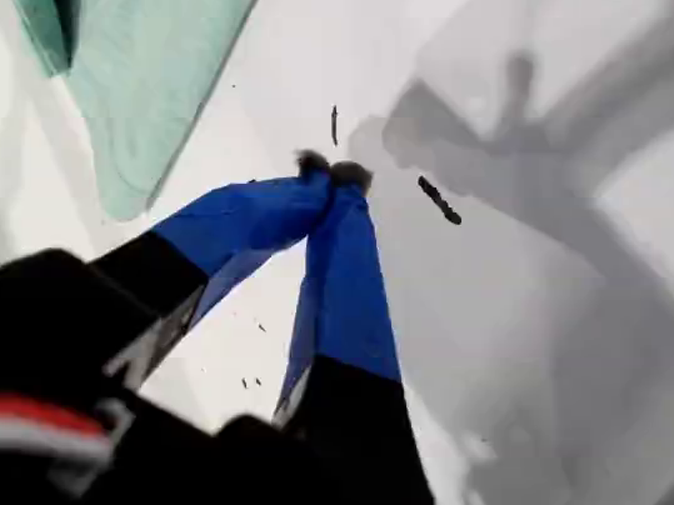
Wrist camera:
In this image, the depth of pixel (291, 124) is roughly 17.6 centimetres.
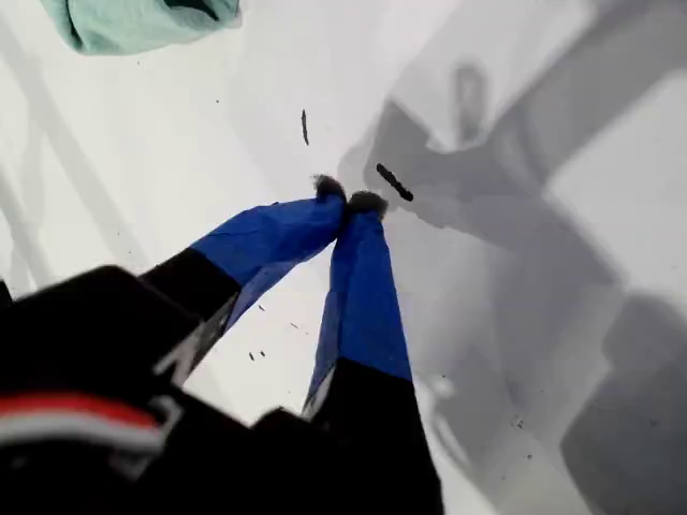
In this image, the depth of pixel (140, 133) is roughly 23.0 centimetres.
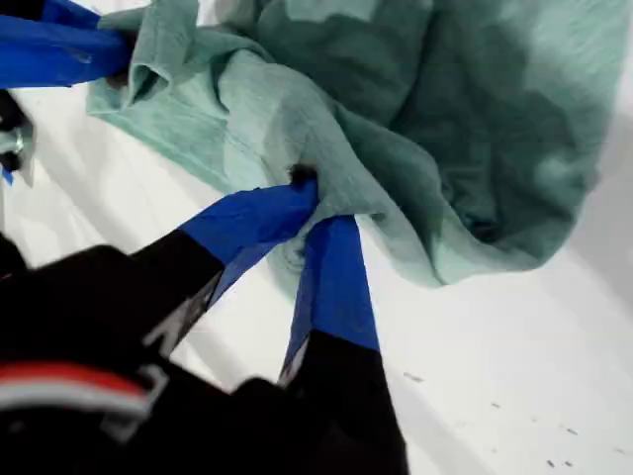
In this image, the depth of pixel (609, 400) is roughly 22.0 centimetres.
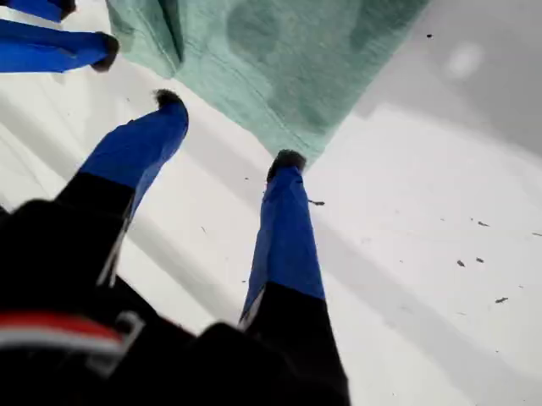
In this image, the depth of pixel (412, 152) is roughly 18.4 centimetres.
